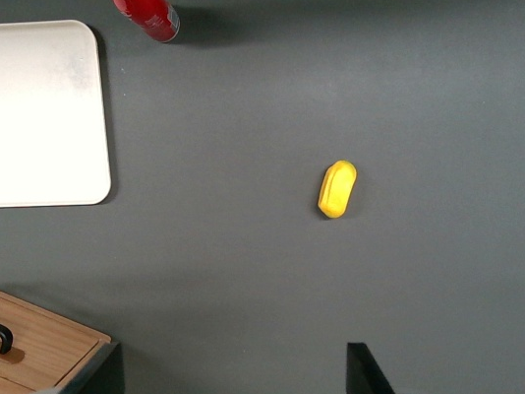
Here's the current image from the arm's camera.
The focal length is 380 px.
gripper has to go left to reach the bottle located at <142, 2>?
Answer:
Yes
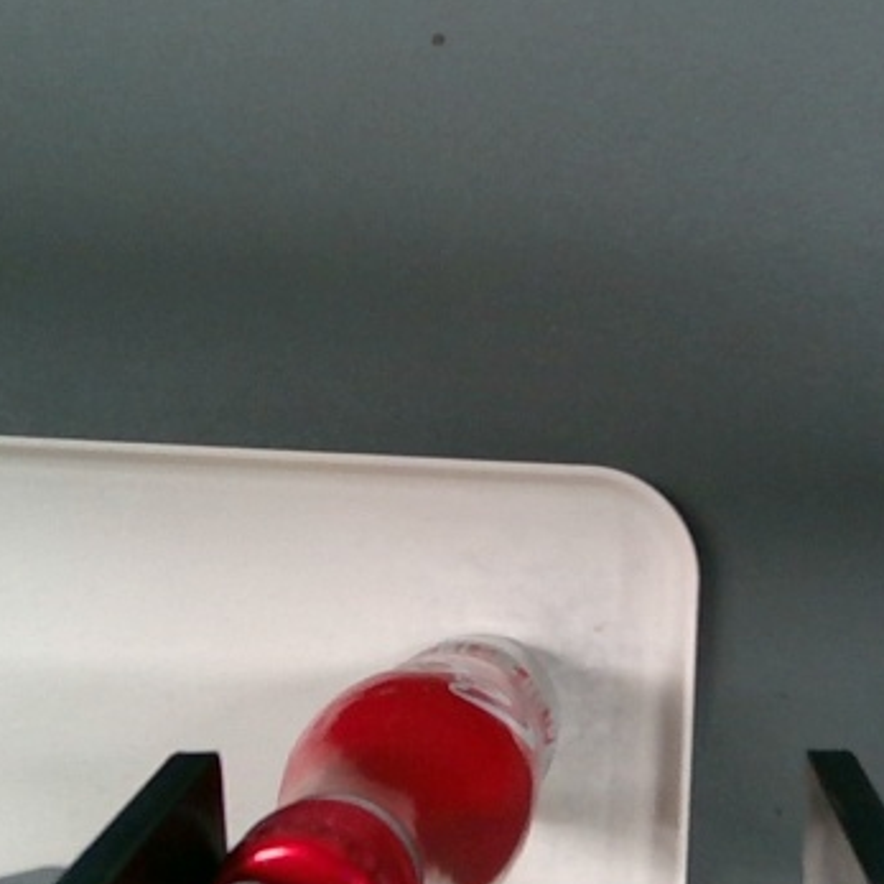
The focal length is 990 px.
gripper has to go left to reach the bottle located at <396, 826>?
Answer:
Yes
